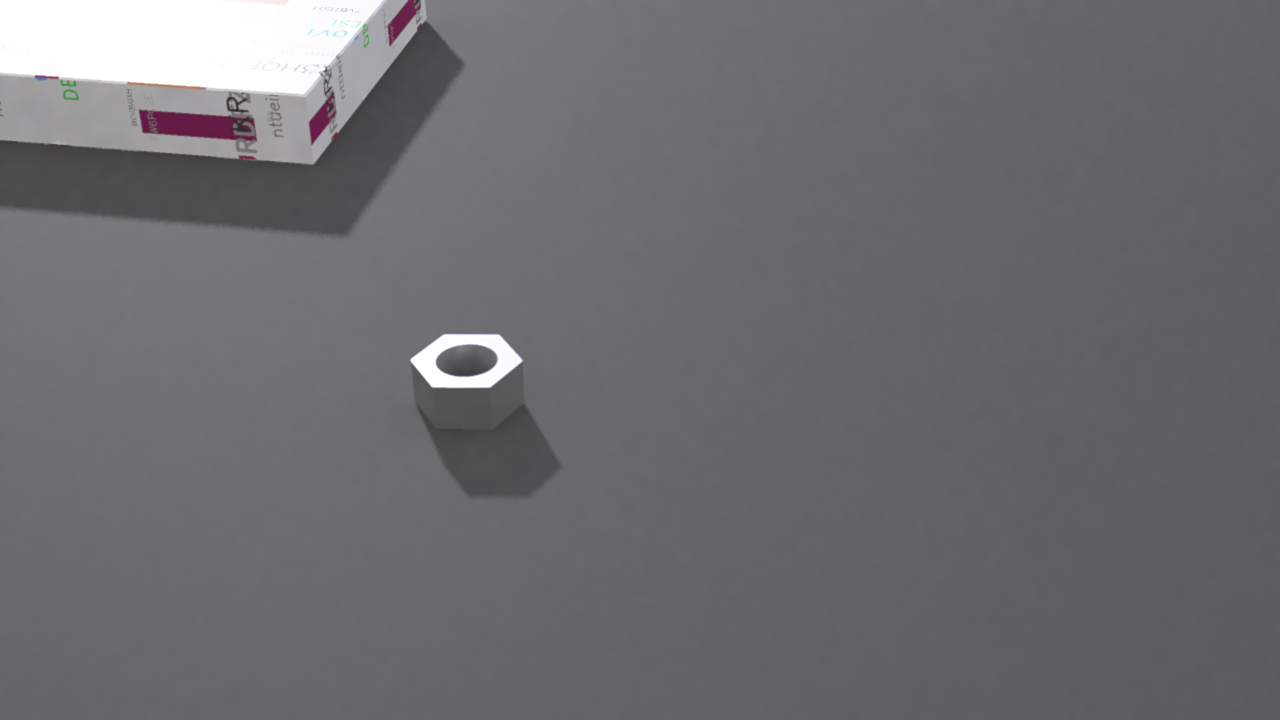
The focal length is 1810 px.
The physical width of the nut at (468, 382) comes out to 29mm.
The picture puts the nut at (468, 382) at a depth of 469mm.
